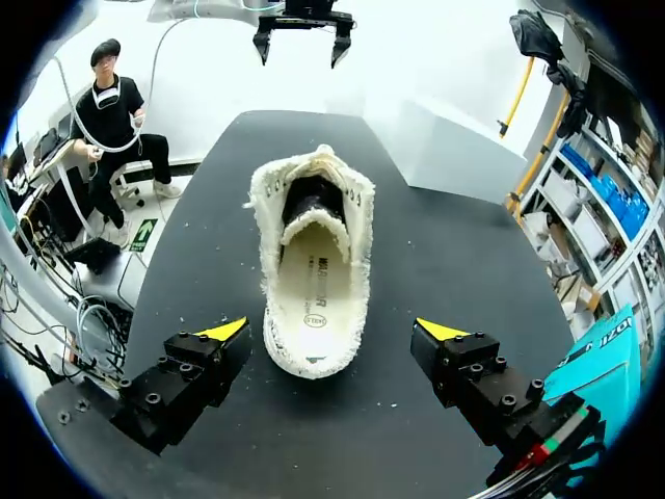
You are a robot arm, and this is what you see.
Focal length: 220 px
Is the shoe at (313, 203) over 4.9 centimetres wide? Yes or no? yes
How do I get the shoe at (313, 203) to the location of the insole at (315, 280)? Answer in camera directions: left/right, up/down, forward/back. Measure in cm. right by 0.1 centimetres, down by 6.5 centimetres, forward by 1.0 centimetres
